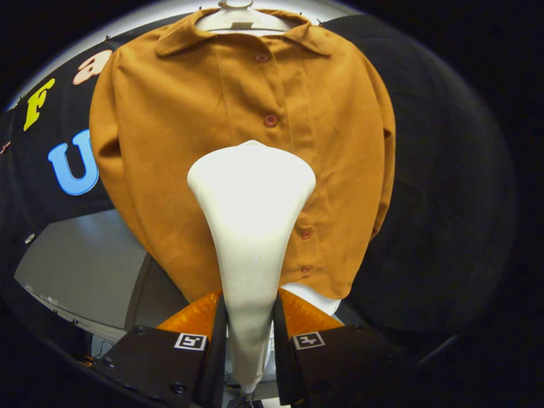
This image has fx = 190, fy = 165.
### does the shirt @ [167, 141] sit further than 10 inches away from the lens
no

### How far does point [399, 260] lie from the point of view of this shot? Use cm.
about 58.1 centimeters

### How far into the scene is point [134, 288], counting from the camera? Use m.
about 0.149 meters

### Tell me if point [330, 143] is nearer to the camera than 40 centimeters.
yes

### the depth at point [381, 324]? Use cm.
about 58.9 centimeters

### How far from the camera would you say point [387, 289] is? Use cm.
about 61.6 centimeters

